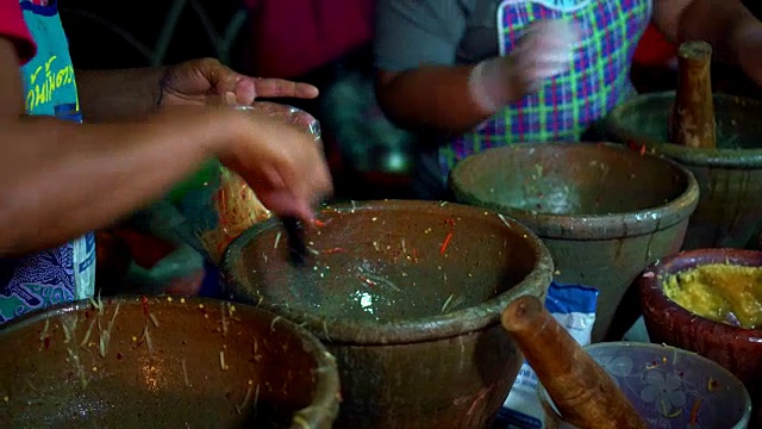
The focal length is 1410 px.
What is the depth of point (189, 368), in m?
1.269
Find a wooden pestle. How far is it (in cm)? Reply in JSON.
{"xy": [694, 98], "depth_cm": 179.6}
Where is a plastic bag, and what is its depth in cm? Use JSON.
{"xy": [219, 197], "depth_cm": 153.3}
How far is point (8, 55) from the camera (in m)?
1.184
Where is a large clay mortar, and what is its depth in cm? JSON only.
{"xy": [588, 210], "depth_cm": 177.5}
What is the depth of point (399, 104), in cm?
187.4
